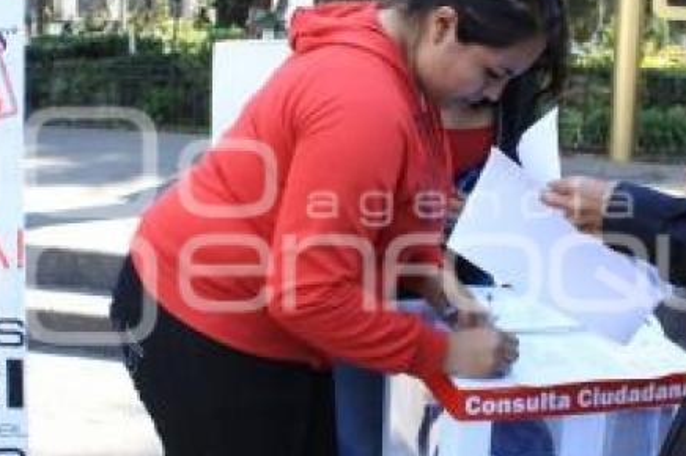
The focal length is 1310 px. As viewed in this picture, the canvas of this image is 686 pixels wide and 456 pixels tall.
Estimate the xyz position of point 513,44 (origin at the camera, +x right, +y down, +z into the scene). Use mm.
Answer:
(262, -282, 2008)

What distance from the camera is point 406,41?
2087 mm

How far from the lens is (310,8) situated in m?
2.24

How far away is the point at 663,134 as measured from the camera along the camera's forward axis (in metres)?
11.4

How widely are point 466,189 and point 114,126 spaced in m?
10.9

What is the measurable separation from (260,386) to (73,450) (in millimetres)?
2703

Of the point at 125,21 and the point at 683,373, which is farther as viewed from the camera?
the point at 125,21

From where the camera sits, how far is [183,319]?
7.19 feet

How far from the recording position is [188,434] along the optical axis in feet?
7.30

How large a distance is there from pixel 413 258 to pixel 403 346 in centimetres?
27

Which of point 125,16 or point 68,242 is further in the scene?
point 125,16

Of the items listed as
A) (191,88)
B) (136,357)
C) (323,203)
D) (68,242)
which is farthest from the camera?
(191,88)

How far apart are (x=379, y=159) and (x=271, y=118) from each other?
0.67 ft

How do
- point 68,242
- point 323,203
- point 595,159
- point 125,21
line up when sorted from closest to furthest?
point 323,203 < point 68,242 < point 595,159 < point 125,21

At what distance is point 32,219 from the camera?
778 centimetres

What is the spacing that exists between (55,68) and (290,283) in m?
13.3

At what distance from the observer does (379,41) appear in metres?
2.05

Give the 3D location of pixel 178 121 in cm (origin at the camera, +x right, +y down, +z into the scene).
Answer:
(-171, -111, 1362)

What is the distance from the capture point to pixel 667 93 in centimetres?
1257

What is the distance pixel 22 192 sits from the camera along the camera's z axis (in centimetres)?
265

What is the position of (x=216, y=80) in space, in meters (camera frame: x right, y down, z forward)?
(-0.39, -0.45, 3.98)

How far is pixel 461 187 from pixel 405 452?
22.3 inches
